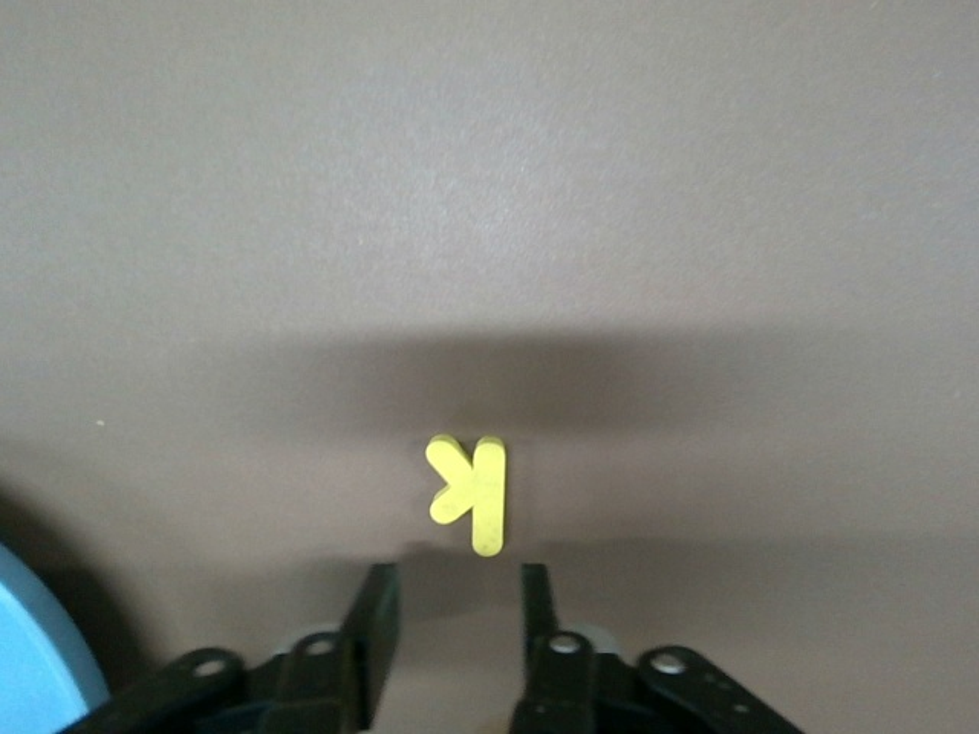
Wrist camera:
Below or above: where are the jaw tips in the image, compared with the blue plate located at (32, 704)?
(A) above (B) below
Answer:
A
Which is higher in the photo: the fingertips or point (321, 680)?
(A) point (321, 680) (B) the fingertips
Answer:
B
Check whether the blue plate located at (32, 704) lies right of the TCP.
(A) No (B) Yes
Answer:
A
